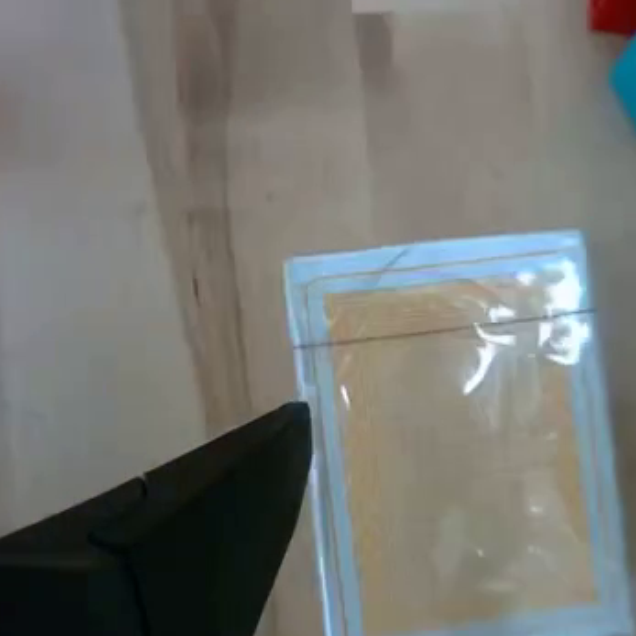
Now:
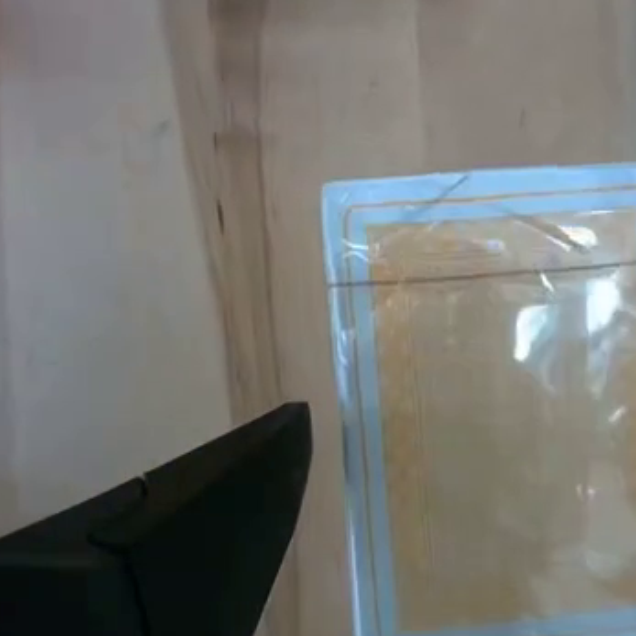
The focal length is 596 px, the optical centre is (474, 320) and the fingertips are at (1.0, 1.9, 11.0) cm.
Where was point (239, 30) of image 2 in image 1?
[206, 116]
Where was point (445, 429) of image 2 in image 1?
[399, 466]
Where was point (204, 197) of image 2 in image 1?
[180, 270]
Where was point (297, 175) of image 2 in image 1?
[262, 246]
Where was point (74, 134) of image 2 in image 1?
[60, 217]
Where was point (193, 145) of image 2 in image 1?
[169, 224]
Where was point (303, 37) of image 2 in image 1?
[264, 123]
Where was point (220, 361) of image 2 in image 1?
[199, 419]
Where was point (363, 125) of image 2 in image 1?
[319, 203]
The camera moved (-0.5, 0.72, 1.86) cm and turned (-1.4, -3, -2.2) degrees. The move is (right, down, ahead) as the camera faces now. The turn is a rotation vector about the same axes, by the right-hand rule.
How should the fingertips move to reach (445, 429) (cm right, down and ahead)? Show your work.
In image 1: (399, 466)
Lens distortion: small
With the camera's turn undone = (399, 466) rotated by (1.4, 3, 2.2) degrees = (426, 448)
Disparity in x = 426 - 445 = -19 px
Pixels from centre = 426 - 474 = -48 px
Depth = (focal length × move right - pixels from centre × move ahead) / disparity = (596 × (-0.5) - (-48) × 1.86) / (-19) = (-298 - (-89.28)) / (-19) = -208.72 / (-19) = 11.0 cm
Right of the camera = (x - centre x) × depth / focal length = (445 - 474) × 11.0 / 596 = -0.5 cm
Down from the camera = (y - centre y) × depth / focal length = (429 - 320) × 11.0 / 596 = 2.0 cm
Offset = (right, down, depth) - fingertips = (-0.5, 2.0, 11.0) - (1.0, 1.9, 11.0) = (-1.5, 0.1, 0.0) cm
Between the fingers? yes
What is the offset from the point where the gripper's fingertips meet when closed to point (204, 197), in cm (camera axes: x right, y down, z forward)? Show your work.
In image 1: (180, 270)
Lens distortion: small
With the camera's turn undone = (180, 270) rotated by (1.4, 3, 2.2) degrees = (220, 246)
Disparity in y = 246 - 197 = 49 px
Pixels from centre = 246 - 320 = -74 px
Depth = (focal length × move down - pixels from centre × move ahead) / disparity = (596 × 0.72 - (-74) × 1.86) / 49 = (429.12 - (-137.64)) / 49 = 566.76 / 49 = 11.6 cm
Right of the camera = (x - centre x) × depth / focal length = (204 - 474) × 11.6 / 596 = -5.3 cm
Down from the camera = (y - centre y) × depth / focal length = (197 - 320) × 11.6 / 596 = -2.4 cm
Offset = (right, down, depth) - fingertips = (-5.3, -2.4, 11.6) - (1.0, 1.9, 11.0) = (-6.3, -4.3, 0.6) cm
Between the fingers? no
